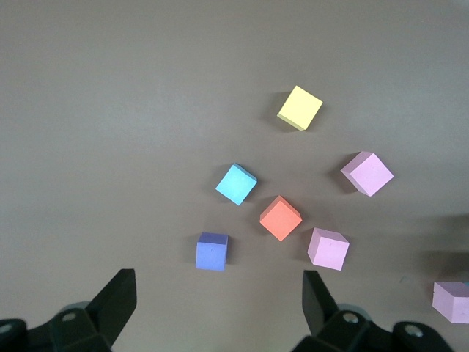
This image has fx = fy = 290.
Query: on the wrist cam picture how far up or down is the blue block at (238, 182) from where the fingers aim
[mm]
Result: Up by 19 millimeters.
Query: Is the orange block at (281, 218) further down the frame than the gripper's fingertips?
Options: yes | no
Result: no
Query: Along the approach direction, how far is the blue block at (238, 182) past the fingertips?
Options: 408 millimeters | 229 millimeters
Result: 408 millimeters
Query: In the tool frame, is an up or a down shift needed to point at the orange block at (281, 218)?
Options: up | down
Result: down
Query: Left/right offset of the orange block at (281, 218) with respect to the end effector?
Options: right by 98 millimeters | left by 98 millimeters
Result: right by 98 millimeters
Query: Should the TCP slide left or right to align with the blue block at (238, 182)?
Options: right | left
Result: right
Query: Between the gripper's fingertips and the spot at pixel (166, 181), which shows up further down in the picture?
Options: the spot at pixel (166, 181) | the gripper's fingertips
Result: the gripper's fingertips
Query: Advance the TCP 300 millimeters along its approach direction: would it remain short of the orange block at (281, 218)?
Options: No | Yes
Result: Yes
